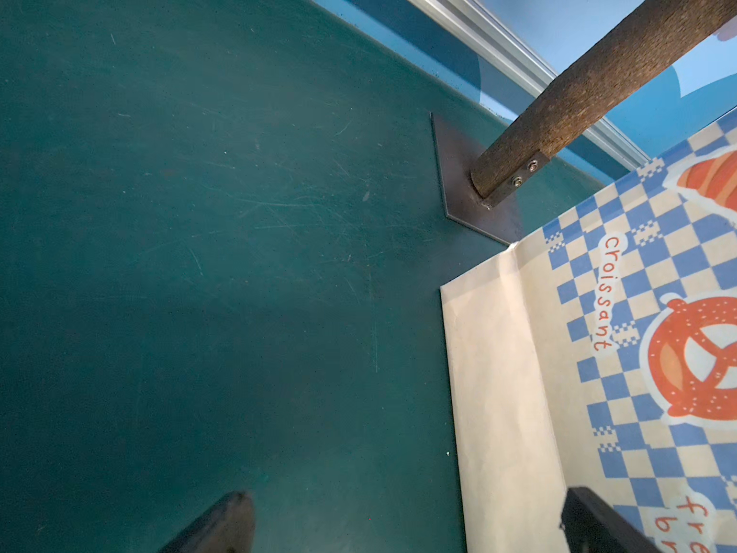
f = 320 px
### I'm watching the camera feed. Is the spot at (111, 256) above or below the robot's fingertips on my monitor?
In the camera image, the spot at (111, 256) is above the robot's fingertips.

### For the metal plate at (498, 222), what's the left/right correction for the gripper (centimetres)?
Just about 10.3 centimetres right.

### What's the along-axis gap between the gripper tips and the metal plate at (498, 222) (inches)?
The metal plate at (498, 222): 12.2 inches.

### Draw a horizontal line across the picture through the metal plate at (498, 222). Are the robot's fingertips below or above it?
The robot's fingertips appear below the metal plate at (498, 222) in the picture.

